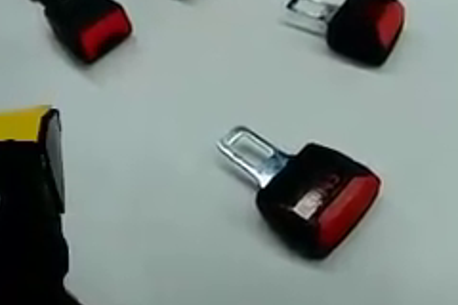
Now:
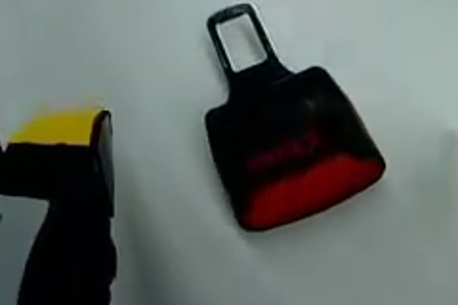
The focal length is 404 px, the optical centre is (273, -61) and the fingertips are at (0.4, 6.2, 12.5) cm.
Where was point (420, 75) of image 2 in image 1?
[367, 136]
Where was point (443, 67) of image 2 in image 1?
[379, 127]
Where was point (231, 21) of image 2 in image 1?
[234, 139]
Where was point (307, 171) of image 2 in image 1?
[338, 195]
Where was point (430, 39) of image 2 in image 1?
[362, 113]
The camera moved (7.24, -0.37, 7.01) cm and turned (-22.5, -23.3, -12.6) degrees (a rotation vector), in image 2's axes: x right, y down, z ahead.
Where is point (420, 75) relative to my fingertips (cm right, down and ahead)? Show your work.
Same point in image 1: (367, 136)
Lens distortion: too large to triangulate
Estimated depth ≈ 14.7 cm
Right of the camera ≈ 5.9 cm
Down from the camera ≈ 5.4 cm
Offset = (right, down, depth) − fingertips = (5.9, 5.4, 14.7) − (0.4, 6.2, 12.5) = (5.5, -0.8, 2.2) cm
Between the fingers? no
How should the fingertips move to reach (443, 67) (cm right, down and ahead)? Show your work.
Same point in image 1: (379, 127)
Lens distortion: too large to triangulate
Estimated depth ≈ 14.7 cm
Right of the camera ≈ 6.9 cm
Down from the camera ≈ 5.2 cm
Offset = (right, down, depth) − fingertips = (6.9, 5.2, 14.7) − (0.4, 6.2, 12.5) = (6.5, -1.0, 2.2) cm
Between the fingers? no
